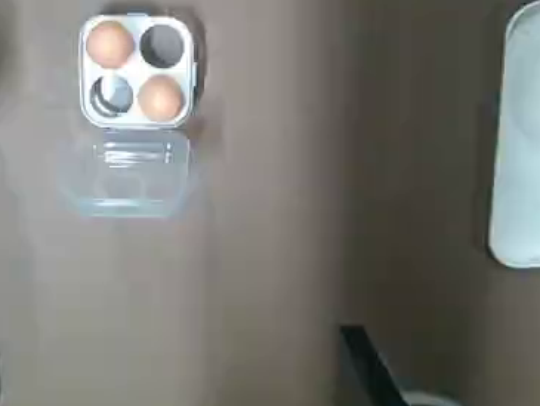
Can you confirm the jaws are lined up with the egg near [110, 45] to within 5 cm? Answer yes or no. No.
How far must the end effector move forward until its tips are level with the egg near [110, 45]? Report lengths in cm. 35.8
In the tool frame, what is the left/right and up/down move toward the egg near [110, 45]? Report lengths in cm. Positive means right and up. (-7.7, 9.5)
